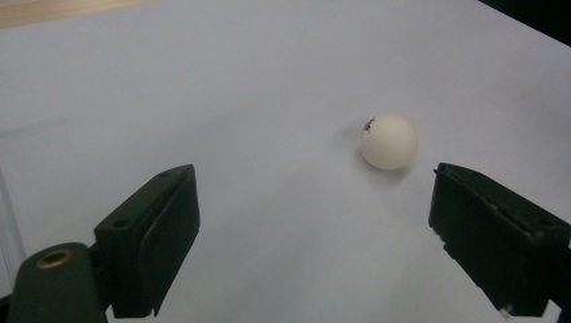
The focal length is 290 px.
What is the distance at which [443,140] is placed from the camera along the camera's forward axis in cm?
24.7

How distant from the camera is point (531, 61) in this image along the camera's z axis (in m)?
0.35

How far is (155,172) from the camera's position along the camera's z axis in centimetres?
19.1

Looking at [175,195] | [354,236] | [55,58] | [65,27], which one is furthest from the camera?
[65,27]

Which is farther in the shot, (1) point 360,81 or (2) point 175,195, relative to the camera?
(1) point 360,81

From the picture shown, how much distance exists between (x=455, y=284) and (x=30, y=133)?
28.9cm

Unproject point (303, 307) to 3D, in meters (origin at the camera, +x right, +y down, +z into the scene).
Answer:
(0.010, 0.078, 0.157)

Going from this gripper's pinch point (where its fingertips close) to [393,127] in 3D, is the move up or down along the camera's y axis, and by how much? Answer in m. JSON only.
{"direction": "up", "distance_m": 0.030}

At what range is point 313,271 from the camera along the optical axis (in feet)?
0.55

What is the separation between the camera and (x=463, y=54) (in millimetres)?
337

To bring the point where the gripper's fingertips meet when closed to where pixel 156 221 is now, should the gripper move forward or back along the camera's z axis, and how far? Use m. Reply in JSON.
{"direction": "back", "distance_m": 0.042}

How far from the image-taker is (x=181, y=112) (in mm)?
224

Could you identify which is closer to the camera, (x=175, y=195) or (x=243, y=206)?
(x=175, y=195)

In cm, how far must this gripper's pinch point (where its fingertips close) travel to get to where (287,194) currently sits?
8.4

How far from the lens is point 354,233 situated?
0.19 meters

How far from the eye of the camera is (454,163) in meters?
0.23

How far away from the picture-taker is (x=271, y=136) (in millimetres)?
223

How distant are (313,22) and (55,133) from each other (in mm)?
268

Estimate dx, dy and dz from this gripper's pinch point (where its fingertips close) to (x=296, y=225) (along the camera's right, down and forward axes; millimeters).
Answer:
(-3, 32, 70)

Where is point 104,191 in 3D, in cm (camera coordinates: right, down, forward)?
(-11.1, 1.8, 17.8)

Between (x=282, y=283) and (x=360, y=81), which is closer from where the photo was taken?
(x=282, y=283)

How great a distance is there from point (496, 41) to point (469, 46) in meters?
0.05

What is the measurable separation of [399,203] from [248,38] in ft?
0.70

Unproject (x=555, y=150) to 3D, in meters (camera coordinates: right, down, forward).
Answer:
(0.243, -0.011, 0.262)

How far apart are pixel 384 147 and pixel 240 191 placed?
0.10 m

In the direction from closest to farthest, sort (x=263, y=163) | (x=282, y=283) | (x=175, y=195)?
(x=175, y=195)
(x=282, y=283)
(x=263, y=163)

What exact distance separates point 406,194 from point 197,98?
0.576ft
